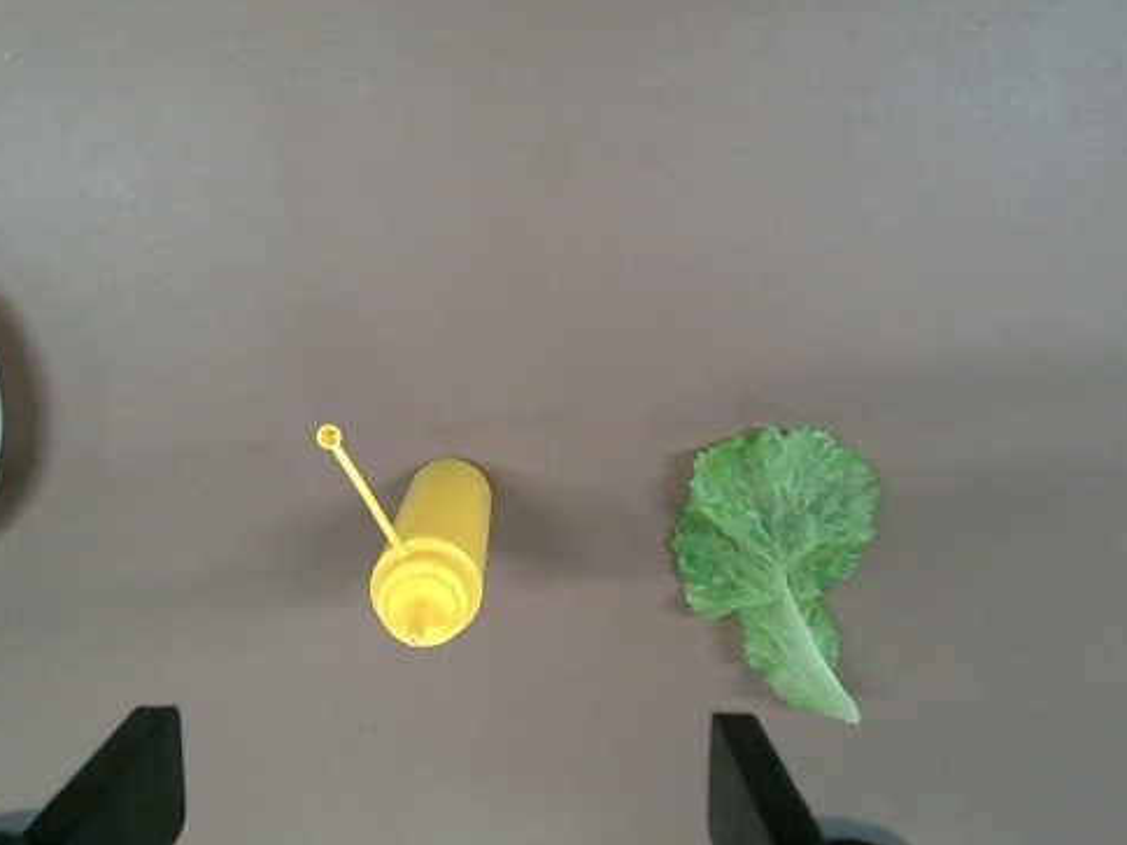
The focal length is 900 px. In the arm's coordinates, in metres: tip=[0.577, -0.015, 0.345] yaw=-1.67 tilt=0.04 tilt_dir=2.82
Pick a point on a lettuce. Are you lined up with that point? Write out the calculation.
Lettuce: pixel (776, 545)
Where the gripper would land: (493, 414)
Offset right in the image: about 0.155 m
Offset up in the image: about -0.072 m
Image right, in the arm's axes = (cos(yaw), sin(yaw)) = (cos(-1.67), sin(-1.67)) = (-0.099, -0.995)
Image up, in the arm's axes = (-sin(yaw), cos(yaw)) = (0.995, -0.099)
Move = offset right * image right + offset up * image up = 0.155 * (-0.099, -0.995) + (-0.072) * (0.995, -0.099) = (-0.087, -0.147) m
Goal = tip + move = (0.577, -0.015) + (-0.087, -0.147) = (0.490, -0.162) m
Distance to move = sqrt((-0.087)^2 + (-0.147)^2) = 0.171 m
Lined up (within 0.02 m)? 0.171 >= 0.02, so no
